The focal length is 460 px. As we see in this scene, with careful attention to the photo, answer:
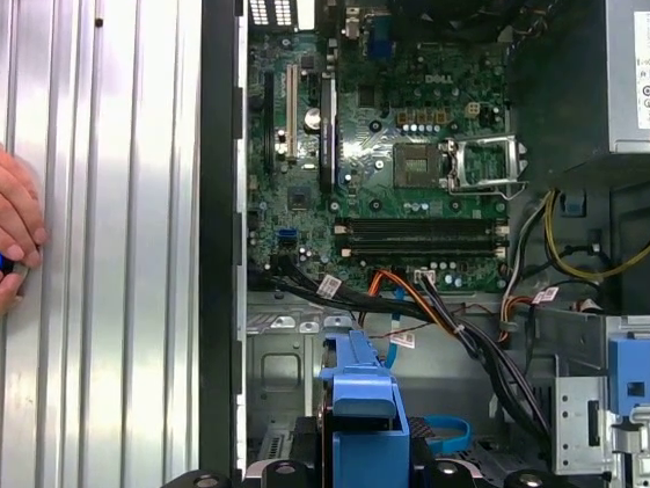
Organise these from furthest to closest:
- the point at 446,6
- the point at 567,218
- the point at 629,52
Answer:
the point at 567,218 → the point at 446,6 → the point at 629,52

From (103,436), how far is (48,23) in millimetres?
409

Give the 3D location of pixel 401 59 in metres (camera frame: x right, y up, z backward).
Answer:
(0.073, 0.177, -0.446)

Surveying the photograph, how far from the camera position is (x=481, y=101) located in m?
0.444

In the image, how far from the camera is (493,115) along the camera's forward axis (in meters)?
0.439

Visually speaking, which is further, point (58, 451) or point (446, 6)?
point (58, 451)

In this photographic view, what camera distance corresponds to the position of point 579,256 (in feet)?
1.450

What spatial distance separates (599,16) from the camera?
0.313 metres

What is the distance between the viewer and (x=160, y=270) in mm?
444

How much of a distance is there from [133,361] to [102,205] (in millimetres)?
154

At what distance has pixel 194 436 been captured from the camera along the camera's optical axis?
431 mm

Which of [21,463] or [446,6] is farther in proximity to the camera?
[21,463]

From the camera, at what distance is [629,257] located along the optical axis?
41.6cm

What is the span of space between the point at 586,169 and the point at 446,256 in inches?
5.35

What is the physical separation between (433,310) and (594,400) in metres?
0.132

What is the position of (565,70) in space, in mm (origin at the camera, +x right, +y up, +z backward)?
(185, 133, -353)

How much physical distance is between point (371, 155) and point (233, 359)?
247 mm

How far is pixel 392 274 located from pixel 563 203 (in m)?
0.194

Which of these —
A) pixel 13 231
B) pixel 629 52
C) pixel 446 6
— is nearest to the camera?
pixel 629 52

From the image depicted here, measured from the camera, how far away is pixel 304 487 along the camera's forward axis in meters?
0.099

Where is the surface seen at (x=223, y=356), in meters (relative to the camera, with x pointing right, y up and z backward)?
(-0.059, -0.066, -0.266)

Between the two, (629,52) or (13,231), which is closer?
(629,52)

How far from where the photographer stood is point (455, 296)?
0.431 meters
